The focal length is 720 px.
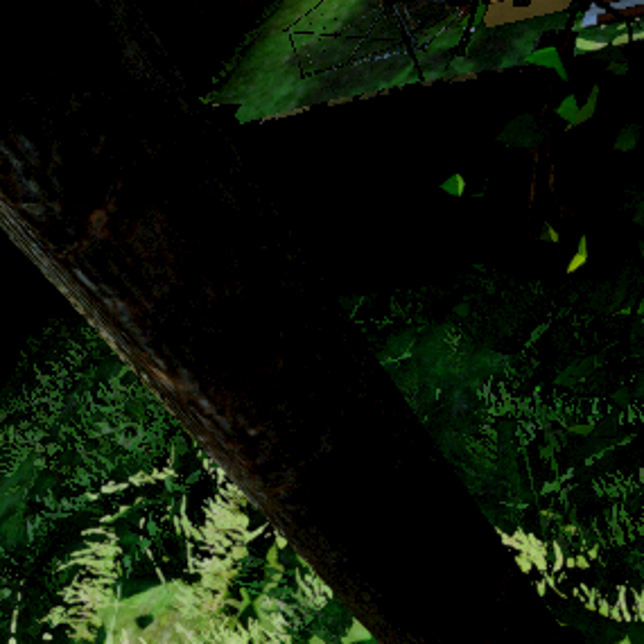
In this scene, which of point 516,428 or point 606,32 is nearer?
point 516,428

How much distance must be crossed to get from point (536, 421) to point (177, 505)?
11.6 feet

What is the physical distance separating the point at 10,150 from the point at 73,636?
584 cm

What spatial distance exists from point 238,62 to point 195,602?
10901 mm

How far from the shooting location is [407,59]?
11.6 metres

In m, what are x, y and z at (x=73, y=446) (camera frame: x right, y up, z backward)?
(-2.78, -1.43, -8.83)

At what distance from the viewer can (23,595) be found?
7.61 metres

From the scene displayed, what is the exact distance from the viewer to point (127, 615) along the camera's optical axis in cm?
684

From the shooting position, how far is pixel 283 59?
13686 mm

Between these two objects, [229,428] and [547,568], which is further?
[547,568]

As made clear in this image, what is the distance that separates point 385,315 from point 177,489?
9.09ft

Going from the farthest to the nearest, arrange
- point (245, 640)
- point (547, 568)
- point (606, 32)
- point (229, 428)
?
point (606, 32) > point (245, 640) > point (547, 568) > point (229, 428)

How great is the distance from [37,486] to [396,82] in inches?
296

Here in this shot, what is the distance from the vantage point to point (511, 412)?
6301 millimetres

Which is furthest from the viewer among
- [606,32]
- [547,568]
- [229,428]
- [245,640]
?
[606,32]

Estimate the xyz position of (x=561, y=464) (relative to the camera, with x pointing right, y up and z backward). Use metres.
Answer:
(2.02, -1.19, -5.81)

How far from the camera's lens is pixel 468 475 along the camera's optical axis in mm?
6156

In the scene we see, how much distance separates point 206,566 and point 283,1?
42.1ft

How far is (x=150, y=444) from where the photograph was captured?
26.4 feet

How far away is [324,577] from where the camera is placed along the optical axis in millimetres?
3370

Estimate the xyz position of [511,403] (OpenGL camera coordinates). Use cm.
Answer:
(176, -74, -642)

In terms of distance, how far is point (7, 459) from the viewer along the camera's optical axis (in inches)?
362
